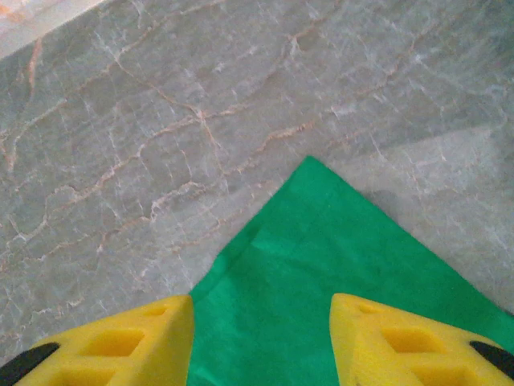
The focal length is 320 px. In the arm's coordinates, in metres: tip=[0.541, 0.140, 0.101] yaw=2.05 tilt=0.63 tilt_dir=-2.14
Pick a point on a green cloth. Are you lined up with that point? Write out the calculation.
Green cloth: at (318, 241)
Going straight down, the gripper lands at: (310, 269)
Gap right in the picture ≈ 0.004 m
Gap up in the picture ≈ 0.015 m
Picture right, in the arm's axes = (cos(yaw), sin(yaw)) = (cos(2.05), sin(2.05)) = (-0.461, 0.887)
Picture up, in the arm's axes = (-sin(yaw), cos(yaw)) = (-0.887, -0.461)
Move = gap right × picture right + gap up × picture up = 0.004 × (-0.461, 0.887) + 0.015 × (-0.887, -0.461) = (-0.015, -0.003) m
New position = tip + move = (0.541, 0.140) + (-0.015, -0.003) = (0.526, 0.137) m
Length of the move = √((-0.015)² + (-0.003)²) = 0.015 m
Lined up (within 0.02 m)? 0.015 < 0.02, so yes
